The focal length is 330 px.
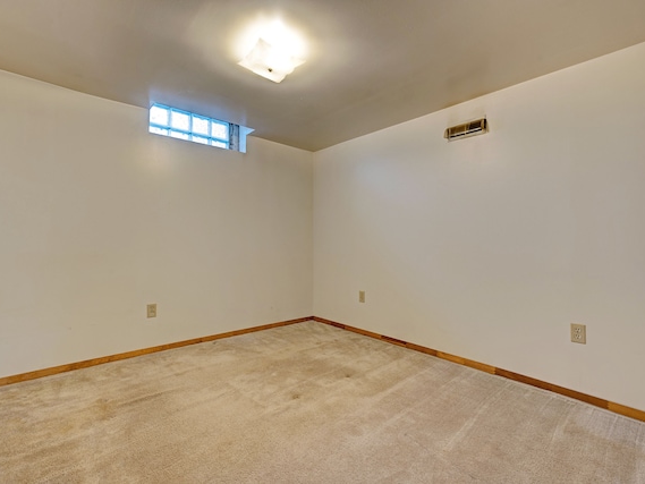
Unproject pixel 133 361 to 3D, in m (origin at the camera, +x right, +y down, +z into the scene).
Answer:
(-1.51, 0.95, 2.56)

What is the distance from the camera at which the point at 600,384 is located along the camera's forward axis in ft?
6.45

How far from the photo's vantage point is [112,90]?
236 cm

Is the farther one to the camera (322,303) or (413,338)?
(322,303)

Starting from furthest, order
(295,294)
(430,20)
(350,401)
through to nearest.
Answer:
(295,294) → (350,401) → (430,20)

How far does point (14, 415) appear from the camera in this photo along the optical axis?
173 cm

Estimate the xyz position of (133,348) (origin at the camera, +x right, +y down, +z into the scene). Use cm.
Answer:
(-156, 88, 265)

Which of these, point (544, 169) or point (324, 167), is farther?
point (324, 167)

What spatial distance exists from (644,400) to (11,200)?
13.3 ft

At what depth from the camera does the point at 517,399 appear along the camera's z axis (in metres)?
2.03

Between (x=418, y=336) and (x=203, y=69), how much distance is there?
105 inches

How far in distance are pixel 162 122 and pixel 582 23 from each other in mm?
2974

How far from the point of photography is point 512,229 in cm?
234

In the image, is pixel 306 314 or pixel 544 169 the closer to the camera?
pixel 544 169

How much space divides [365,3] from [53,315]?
2.80 meters

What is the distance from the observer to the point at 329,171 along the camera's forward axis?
3.81 m

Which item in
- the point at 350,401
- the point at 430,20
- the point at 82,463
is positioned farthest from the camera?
the point at 350,401

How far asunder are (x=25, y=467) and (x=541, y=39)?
3.22m

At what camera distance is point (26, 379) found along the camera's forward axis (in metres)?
2.18

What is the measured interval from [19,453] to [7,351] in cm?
105

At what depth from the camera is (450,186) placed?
8.89 feet

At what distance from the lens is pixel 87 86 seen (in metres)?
2.31

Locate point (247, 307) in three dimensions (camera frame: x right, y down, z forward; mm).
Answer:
(-789, 690, 3405)
